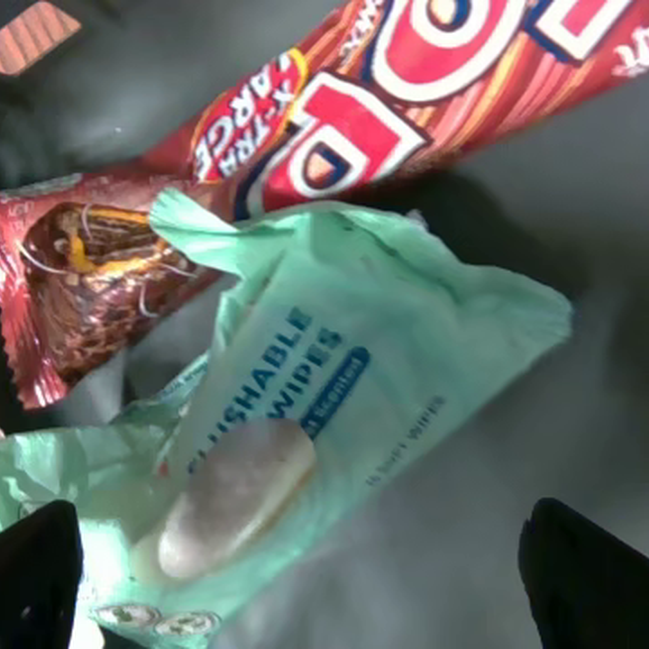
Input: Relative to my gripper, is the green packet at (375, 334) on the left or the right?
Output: right
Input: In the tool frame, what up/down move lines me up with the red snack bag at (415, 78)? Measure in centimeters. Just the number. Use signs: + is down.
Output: -6.6
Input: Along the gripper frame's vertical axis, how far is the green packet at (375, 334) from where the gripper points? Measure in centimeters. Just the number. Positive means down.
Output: -2.7
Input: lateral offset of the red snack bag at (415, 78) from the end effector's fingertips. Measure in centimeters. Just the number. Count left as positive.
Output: -2.1
